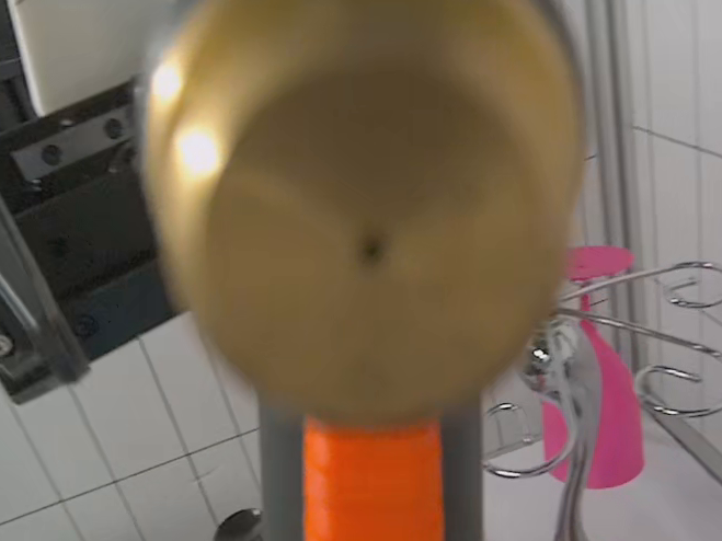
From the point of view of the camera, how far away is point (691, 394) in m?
0.794

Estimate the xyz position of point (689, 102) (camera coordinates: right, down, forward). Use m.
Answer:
(0.303, -0.142, 0.675)

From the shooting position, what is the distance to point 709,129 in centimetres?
65.8

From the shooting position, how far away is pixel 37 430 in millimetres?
779

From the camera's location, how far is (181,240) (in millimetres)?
61

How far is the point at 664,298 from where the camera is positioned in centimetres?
80.0

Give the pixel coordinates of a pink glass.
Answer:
(599, 392)

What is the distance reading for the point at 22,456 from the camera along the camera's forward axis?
2.567 ft

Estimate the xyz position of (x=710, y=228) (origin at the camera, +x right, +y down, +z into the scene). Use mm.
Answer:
(331, -36, 687)

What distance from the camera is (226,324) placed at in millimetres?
61

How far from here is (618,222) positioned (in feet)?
2.729
